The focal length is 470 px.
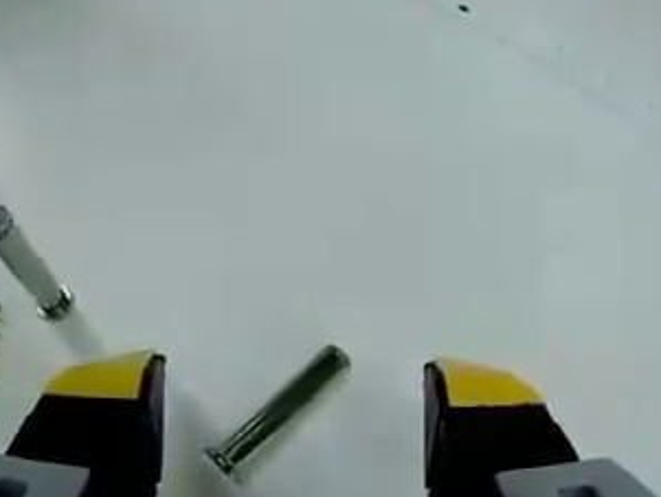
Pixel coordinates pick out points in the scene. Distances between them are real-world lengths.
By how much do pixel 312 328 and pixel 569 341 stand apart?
4.38 inches

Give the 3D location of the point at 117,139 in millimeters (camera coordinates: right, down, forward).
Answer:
(-108, -53, 214)

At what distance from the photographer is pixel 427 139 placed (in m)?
0.238

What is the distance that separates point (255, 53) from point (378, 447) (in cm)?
22.9

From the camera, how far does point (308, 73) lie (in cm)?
25.9

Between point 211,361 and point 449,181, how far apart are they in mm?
139

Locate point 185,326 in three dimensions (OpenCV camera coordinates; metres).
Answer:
(-0.054, 0.031, 0.169)

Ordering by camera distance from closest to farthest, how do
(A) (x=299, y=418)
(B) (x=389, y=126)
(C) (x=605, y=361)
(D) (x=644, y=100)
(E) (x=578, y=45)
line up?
(A) (x=299, y=418)
(C) (x=605, y=361)
(B) (x=389, y=126)
(D) (x=644, y=100)
(E) (x=578, y=45)

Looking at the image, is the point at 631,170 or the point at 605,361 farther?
the point at 631,170

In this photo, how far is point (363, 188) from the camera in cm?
21.5

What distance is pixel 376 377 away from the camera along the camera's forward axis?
6.61 inches

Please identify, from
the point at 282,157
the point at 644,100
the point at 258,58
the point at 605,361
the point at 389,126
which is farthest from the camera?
the point at 644,100

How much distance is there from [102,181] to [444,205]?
0.535 feet

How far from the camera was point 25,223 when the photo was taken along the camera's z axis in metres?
0.181

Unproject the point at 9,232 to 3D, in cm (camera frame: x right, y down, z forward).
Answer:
(-9.8, -0.1, 11.9)

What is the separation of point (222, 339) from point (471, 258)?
11.0 centimetres

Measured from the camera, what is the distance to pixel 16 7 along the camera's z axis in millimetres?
280

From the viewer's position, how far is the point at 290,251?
193mm

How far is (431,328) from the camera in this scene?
0.593 ft

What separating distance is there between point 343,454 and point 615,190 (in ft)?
0.682

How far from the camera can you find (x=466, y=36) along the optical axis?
1.001 ft

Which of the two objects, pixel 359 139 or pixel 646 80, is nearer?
pixel 359 139

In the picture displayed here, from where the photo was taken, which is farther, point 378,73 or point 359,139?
point 378,73
